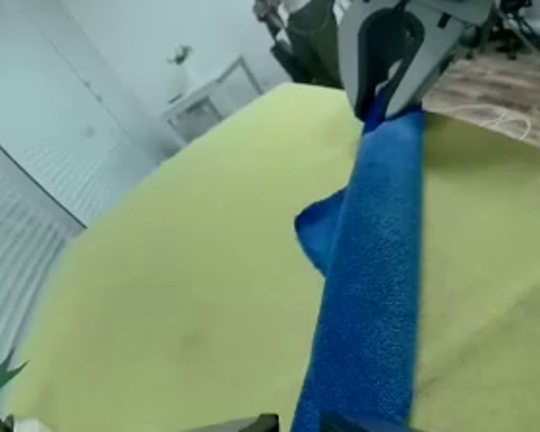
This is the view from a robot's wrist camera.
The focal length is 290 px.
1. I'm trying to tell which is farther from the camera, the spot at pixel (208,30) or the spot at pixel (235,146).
The spot at pixel (208,30)
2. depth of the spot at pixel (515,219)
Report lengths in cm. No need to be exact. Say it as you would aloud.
Twelve centimetres
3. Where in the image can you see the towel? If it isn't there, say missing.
(360,295)
